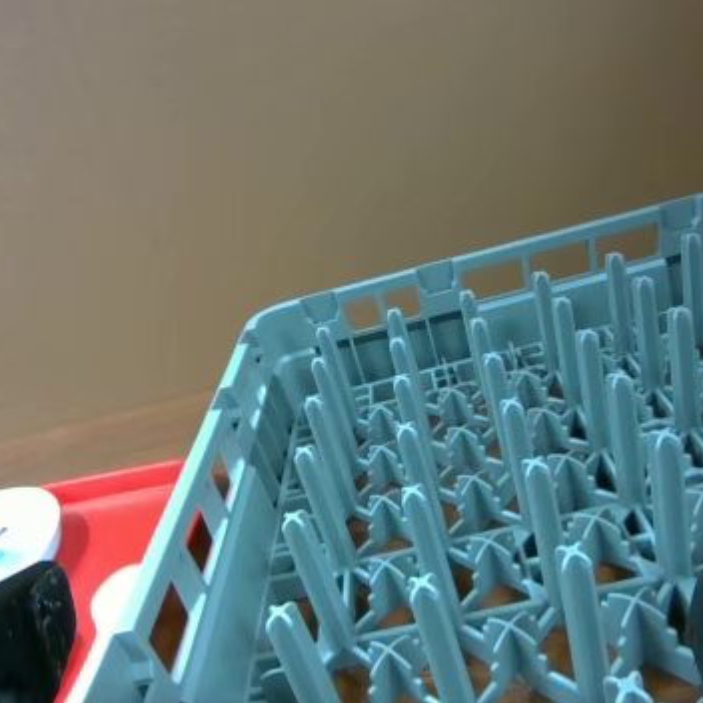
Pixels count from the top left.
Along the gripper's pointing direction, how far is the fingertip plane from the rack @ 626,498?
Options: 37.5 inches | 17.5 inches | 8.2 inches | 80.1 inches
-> 8.2 inches
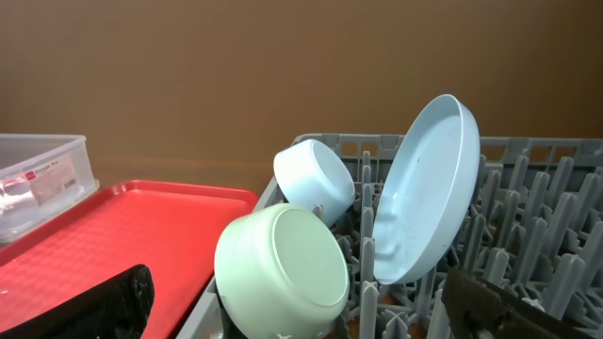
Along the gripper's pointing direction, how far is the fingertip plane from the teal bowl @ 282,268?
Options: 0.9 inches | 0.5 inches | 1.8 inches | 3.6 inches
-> 3.6 inches
